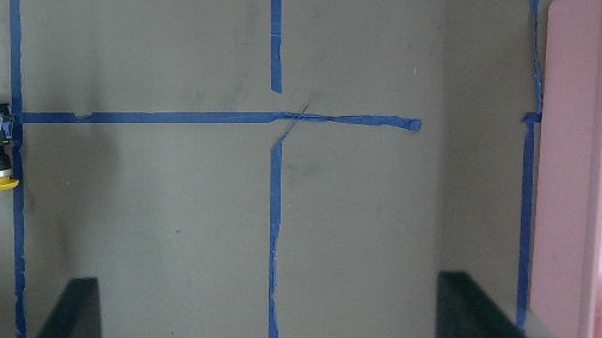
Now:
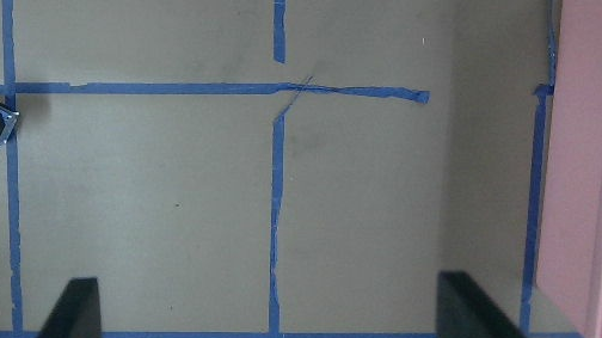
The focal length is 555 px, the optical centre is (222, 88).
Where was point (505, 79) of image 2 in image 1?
[494, 107]
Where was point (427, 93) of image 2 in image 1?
[418, 121]
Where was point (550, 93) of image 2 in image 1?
[537, 121]
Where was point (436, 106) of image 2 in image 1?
[428, 134]
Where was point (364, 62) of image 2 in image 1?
[358, 92]
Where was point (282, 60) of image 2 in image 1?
[279, 90]
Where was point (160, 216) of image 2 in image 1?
[162, 243]
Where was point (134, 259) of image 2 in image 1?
[136, 285]
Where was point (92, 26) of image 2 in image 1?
[96, 59]
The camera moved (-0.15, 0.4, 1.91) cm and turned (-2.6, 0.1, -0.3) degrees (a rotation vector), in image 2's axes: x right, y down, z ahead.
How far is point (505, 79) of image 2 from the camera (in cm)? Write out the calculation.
Match in image 1: (494, 107)
Lens distortion: small
With the camera's turn undone = (494, 107) rotated by (2.6, -0.1, 0.3) degrees = (493, 83)
Shift in x = 493 − 505 = -12 px
Pixels from centre = 493 − 222 = 271 px
Depth = (focal length × move right − pixels from centre × move ahead) ÷ shift = (555 × (-0.15) − 271 × 1.91) ÷ (-12) = (-83.25 − 517.61) ÷ (-12) = -600.86 ÷ (-12) = 50.1 cm
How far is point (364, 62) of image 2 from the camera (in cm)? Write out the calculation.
Match in image 1: (358, 92)
Lens distortion: small
With the camera's turn undone = (358, 92) rotated by (2.6, -0.1, 0.3) degrees = (357, 68)
Shift in x = 357 − 364 = -7 px, too small to triangulate
Depth by eye ≈ 49.5 cm
